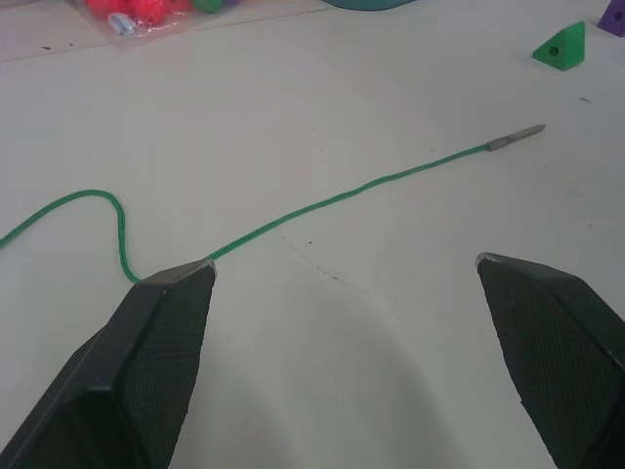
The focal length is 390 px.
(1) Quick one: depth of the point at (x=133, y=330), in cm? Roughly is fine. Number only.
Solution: 6
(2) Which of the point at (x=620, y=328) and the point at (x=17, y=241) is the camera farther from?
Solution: point at (x=17, y=241)
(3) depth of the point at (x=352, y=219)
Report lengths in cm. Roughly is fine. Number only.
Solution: 20
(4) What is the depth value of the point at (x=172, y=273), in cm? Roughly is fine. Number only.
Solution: 9
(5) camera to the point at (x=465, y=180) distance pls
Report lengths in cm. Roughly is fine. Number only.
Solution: 22
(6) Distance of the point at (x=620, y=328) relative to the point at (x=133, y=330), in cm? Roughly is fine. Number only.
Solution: 8
